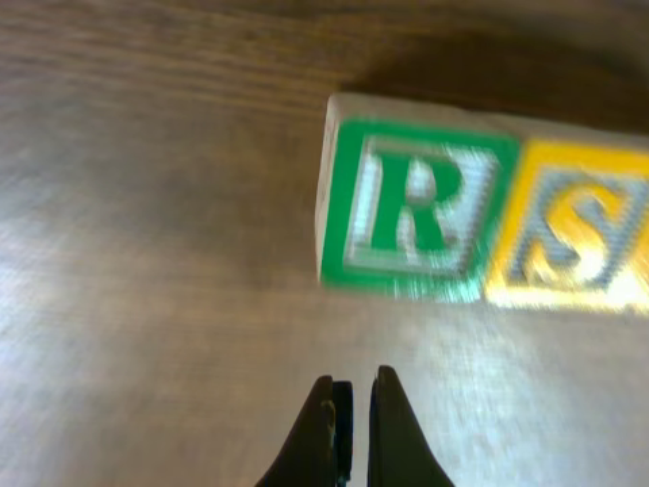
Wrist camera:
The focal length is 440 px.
**I want to know how far the surface at (414, 171) is from the surface at (25, 449).**
Approximately 142 mm.

**Distance of the surface at (75, 283) from the lens?**
Approximately 111 mm.

**Does the camera see the surface at (242, 76) from a shorter distance than the surface at (519, 168)? Reply YES or NO.**
NO.

**Please estimate how far the surface at (388, 275) lies from the surface at (373, 26).**
Approximately 51 mm.

**The surface at (25, 449) or the surface at (373, 26): which one is nearer the camera?**
The surface at (373, 26).

**Would you say the surface at (414, 171) lies more than 100 mm from where the camera is? Reply YES or NO.**
NO.

**i need the depth for the surface at (388, 275)**
Approximately 79 mm.

